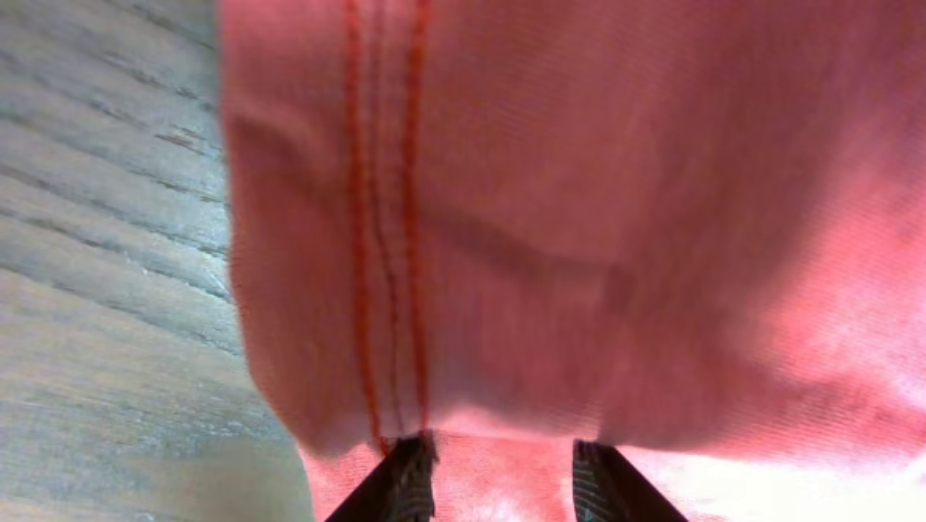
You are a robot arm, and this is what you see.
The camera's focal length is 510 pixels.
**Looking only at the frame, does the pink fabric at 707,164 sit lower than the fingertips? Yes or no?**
No.

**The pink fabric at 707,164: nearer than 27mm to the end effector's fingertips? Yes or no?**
No.

